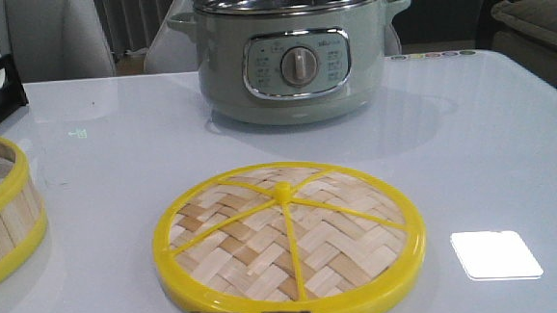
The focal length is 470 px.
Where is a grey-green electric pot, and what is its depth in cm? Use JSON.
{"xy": [281, 62], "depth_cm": 52.3}
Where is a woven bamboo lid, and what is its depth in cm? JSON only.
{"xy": [322, 240], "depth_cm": 34.6}
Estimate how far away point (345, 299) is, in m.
0.310
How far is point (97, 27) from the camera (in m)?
0.900
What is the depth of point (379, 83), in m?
0.608
